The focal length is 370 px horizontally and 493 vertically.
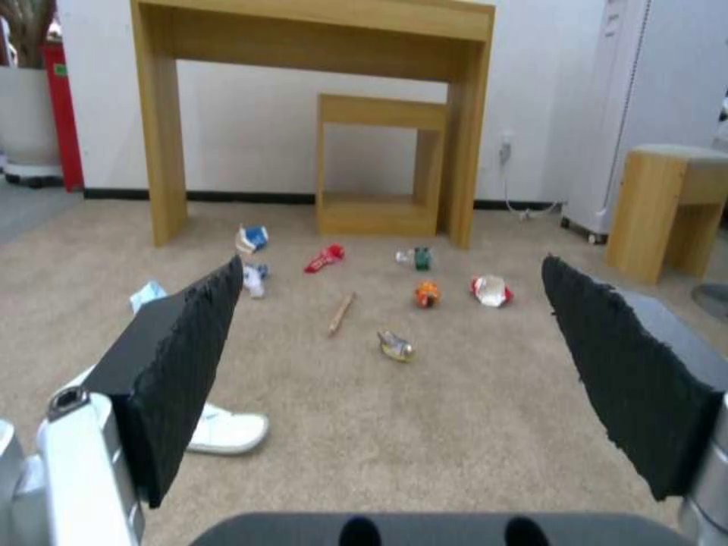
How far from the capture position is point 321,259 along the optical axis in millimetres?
1397

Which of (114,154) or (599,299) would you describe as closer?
(599,299)

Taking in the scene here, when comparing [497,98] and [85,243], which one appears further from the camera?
[497,98]

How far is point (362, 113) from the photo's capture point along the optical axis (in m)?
1.590

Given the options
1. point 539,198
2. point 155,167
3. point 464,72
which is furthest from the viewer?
point 539,198

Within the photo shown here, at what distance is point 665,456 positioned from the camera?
8.0cm

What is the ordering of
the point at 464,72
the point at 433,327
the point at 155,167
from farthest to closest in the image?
1. the point at 464,72
2. the point at 155,167
3. the point at 433,327

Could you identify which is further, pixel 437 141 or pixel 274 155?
pixel 274 155

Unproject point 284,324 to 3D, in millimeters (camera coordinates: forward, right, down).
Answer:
(1045, -228, 113)

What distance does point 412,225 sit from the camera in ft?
5.748

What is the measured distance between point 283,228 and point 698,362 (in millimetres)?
1716

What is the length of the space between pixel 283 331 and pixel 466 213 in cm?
97.5

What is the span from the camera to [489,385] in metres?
0.885

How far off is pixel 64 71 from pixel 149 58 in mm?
974

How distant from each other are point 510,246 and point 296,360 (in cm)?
124.0

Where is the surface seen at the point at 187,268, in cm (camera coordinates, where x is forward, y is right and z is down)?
(130.1, -63.3, -0.7)

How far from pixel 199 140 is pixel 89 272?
89.8 cm

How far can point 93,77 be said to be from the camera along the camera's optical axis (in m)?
1.789

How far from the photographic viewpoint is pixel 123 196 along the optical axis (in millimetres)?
1929

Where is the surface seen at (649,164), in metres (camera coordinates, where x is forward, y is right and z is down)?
(1.464, 1.162, -0.327)

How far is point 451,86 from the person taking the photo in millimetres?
1765

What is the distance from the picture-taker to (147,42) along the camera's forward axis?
129.8cm

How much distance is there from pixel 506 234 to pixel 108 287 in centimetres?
174.2
